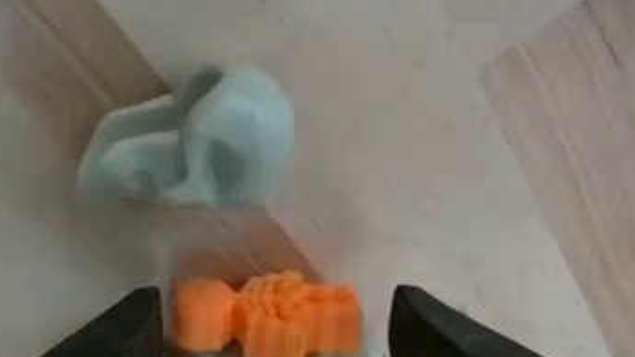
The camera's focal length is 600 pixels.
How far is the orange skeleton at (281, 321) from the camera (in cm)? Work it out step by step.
True size ~ 3.4 cm
Endpoints: (176, 321), (361, 321)
Apparent size = 361 - 176 = 185 px
Depth = focal length * true size / apparent size = 600 * 3.4 / 185 = 11.0 cm
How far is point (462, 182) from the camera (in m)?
0.116
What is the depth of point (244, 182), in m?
0.090
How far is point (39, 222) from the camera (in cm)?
10.6
